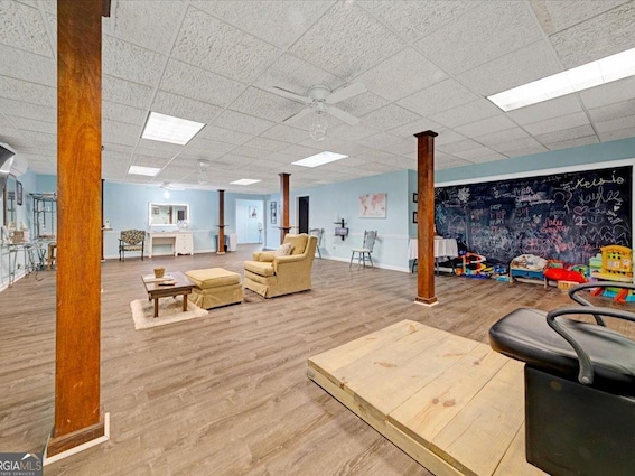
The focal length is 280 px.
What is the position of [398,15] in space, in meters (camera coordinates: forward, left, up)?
(1.72, -0.52, 1.41)

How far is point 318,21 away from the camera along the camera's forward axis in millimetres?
1811

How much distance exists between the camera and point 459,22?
1.78 m

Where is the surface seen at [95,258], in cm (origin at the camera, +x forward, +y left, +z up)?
(151, 115, -10)

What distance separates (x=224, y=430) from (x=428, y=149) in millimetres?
3868

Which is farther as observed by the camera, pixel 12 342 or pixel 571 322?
pixel 12 342

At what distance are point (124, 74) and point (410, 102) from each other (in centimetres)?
271

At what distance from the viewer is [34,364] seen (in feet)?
7.68

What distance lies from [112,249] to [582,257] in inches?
476

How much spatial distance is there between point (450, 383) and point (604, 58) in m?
2.87

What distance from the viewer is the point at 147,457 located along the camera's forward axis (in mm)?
1390

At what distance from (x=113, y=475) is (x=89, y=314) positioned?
747mm

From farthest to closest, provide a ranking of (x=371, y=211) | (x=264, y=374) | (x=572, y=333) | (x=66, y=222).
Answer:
(x=371, y=211) → (x=264, y=374) → (x=66, y=222) → (x=572, y=333)

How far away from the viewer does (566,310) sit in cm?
95

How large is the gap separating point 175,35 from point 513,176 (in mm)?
5984

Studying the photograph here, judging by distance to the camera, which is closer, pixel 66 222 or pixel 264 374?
pixel 66 222

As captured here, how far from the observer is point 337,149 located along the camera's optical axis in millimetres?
4869

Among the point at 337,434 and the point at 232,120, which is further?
the point at 232,120

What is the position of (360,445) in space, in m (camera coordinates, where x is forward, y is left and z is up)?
(1.44, -0.23, -1.08)

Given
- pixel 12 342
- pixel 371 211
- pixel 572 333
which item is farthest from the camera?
pixel 371 211

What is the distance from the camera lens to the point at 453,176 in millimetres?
6383

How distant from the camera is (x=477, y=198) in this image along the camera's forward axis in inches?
236

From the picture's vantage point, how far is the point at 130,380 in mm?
2091
